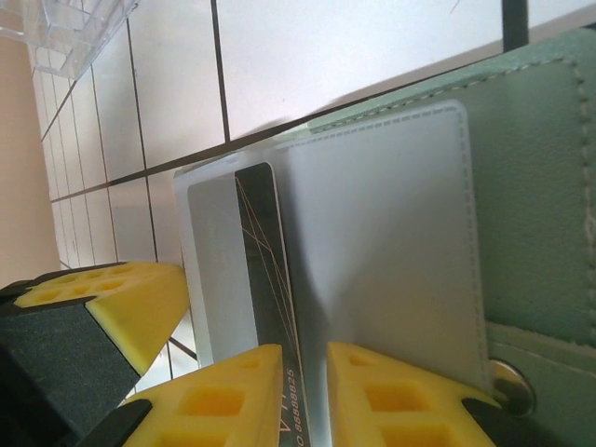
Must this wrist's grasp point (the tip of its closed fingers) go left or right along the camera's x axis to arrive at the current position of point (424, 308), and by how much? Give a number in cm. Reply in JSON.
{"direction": "right", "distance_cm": 2.4}

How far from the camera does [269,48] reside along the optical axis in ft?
0.369

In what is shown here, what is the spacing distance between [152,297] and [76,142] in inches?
11.84

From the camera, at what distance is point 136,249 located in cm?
25.2

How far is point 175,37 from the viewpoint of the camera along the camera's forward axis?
0.531 feet

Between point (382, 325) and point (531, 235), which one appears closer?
point (531, 235)

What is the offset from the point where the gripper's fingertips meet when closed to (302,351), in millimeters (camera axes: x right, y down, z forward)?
(-1, 2, 14)

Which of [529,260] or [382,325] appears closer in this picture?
[529,260]

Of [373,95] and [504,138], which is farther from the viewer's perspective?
[373,95]

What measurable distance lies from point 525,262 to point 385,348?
0.037 meters

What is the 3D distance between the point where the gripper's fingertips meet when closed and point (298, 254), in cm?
2.8

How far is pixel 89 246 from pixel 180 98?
0.285 metres

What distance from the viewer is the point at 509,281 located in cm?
6.4

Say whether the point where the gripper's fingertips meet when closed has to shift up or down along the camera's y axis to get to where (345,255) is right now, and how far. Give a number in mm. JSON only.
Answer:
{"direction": "up", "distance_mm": 28}

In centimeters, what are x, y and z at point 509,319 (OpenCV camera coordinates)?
(3.7, 1.6, 6.4)

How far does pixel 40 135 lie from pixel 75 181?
12.12 inches

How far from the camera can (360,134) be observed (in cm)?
8.2

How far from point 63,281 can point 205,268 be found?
0.244 ft

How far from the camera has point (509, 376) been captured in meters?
0.065

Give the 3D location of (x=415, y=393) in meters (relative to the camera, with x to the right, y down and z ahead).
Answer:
(0.022, 0.031, 0.069)

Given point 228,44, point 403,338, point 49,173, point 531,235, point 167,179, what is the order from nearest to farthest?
point 531,235 → point 403,338 → point 228,44 → point 167,179 → point 49,173

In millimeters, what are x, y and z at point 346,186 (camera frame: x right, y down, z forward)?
(11, -9, 85)

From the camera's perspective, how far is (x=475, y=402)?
0.202ft

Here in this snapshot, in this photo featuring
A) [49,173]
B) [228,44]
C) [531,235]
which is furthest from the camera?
[49,173]

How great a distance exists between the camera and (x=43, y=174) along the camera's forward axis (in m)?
0.623

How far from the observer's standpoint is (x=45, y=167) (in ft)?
2.046

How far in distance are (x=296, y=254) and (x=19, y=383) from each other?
0.116 metres
